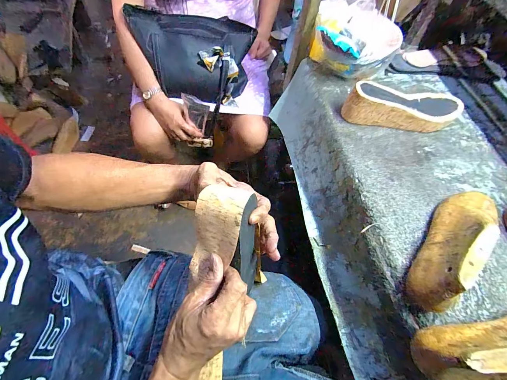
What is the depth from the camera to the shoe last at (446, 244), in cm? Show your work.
Opposite edges: (482, 193), (423, 311)
Actual size across the view ≈ 17.8 cm
Size in the image = √((482 - 423)² + (311 - 193)²) = 132 px
Focal length ≈ 250 px
Distance from the camera = focal length · actual size / size in the image = 250 · 17.8 / 132 = 33.7 cm
